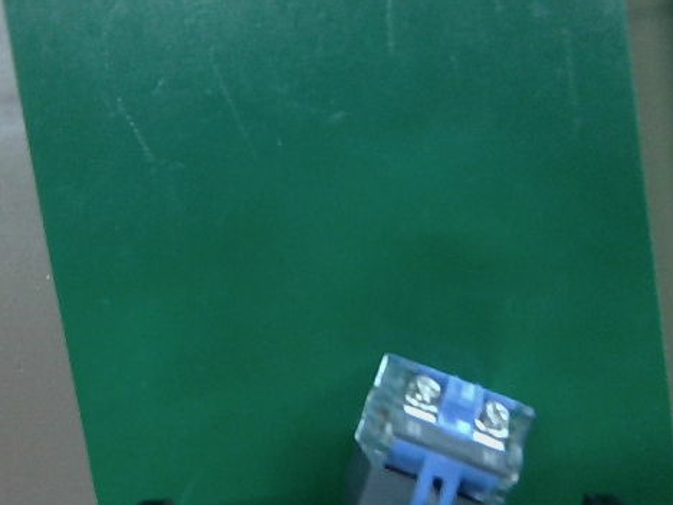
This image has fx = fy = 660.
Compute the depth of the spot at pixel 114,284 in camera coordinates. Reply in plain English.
From where the picture was taken, the spot at pixel 114,284 is about 0.161 m away.
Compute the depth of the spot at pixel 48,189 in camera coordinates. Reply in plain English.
From where the picture was taken, the spot at pixel 48,189 is about 0.159 m away.
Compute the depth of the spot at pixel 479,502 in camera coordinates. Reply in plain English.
From where the picture was taken, the spot at pixel 479,502 is about 0.144 m away.
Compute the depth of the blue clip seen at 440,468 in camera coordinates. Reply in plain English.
From where the picture was taken, the blue clip seen at 440,468 is about 0.142 m away.
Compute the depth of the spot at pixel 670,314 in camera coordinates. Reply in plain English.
From where the picture was taken, the spot at pixel 670,314 is about 0.240 m away.
